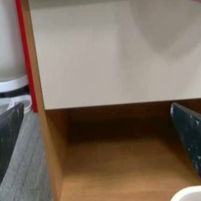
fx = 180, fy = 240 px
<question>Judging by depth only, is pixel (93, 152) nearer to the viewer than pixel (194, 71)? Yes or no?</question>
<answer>no</answer>
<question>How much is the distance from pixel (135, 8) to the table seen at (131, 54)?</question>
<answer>5.2 centimetres</answer>
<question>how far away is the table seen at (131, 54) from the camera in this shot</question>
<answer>29.6 centimetres</answer>
